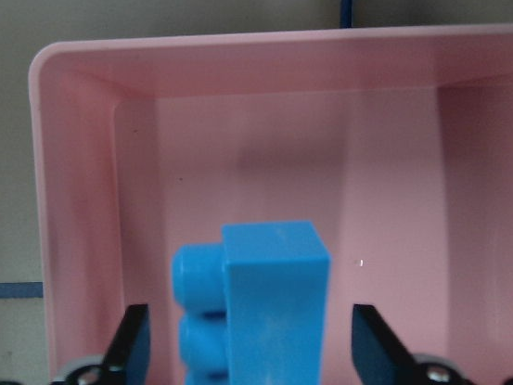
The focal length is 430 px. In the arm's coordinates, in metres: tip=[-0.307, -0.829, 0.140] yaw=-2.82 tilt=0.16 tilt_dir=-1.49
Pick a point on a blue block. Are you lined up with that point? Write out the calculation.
Blue block: pixel (251, 291)
Where the gripper would land: (250, 302)
Gap right in the picture: about 0.000 m
Gap up in the picture: about 0.004 m
Picture right, in the arm's axes = (cos(yaw), sin(yaw)) = (cos(-2.82), sin(-2.82)) = (-0.949, -0.316)
Picture up, in the arm's axes = (-sin(yaw), cos(yaw)) = (0.316, -0.949)
Move = gap right * picture right + gap up * picture up = 0.000 * (-0.949, -0.316) + 0.004 * (0.316, -0.949) = (0.001, -0.004) m
New position = tip + move = (-0.307, -0.829) + (0.001, -0.004) = (-0.306, -0.833) m
Length of the move = sqrt(0.001^2 + (-0.004)^2) = 0.004 m
Lined up (within 0.02 m)? 0.004 < 0.02, so yes
